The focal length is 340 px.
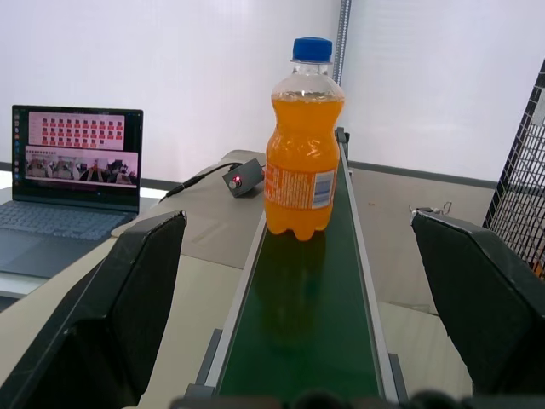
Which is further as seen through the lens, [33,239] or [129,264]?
[33,239]

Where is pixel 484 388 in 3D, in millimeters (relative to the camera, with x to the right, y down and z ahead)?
(43, 38, 67)

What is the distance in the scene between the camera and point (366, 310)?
19.8 cm

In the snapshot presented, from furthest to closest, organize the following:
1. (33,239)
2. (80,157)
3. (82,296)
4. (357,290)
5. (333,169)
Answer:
1. (80,157)
2. (33,239)
3. (333,169)
4. (357,290)
5. (82,296)

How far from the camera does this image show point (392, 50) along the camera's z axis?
675 millimetres

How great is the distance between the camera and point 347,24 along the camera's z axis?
0.667 meters

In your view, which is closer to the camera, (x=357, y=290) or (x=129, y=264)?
(x=129, y=264)

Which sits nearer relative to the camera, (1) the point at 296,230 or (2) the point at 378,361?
(2) the point at 378,361

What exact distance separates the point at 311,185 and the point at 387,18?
1.869 ft

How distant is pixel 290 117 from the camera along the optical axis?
251mm

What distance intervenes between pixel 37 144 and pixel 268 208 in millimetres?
670

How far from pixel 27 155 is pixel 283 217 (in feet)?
2.297

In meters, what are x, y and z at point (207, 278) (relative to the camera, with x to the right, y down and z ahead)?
(-0.066, 0.074, 0.338)

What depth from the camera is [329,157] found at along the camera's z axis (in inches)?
10.11

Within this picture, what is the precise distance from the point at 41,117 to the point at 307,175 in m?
0.703

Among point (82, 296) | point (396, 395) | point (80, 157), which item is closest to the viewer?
point (82, 296)

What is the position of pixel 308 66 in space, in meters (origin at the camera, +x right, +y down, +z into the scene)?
(0.028, -0.107, 0.258)

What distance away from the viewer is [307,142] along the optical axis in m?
0.252

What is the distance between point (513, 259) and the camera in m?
0.068

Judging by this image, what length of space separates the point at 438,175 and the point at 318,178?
0.574m

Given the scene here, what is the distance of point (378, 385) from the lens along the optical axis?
15.1cm

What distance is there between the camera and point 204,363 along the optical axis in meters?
0.162

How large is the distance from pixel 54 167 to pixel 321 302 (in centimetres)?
71.8
